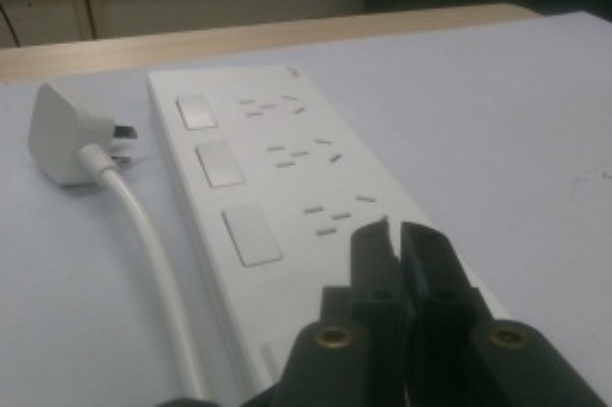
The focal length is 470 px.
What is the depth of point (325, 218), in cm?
18.1
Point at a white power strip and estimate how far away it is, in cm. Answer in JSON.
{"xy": [282, 181], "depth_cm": 19.5}
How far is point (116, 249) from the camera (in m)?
0.189
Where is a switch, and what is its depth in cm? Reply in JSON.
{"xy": [245, 216], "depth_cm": 17.5}
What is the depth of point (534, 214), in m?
0.245
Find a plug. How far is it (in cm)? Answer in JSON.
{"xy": [70, 122], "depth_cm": 19.3}
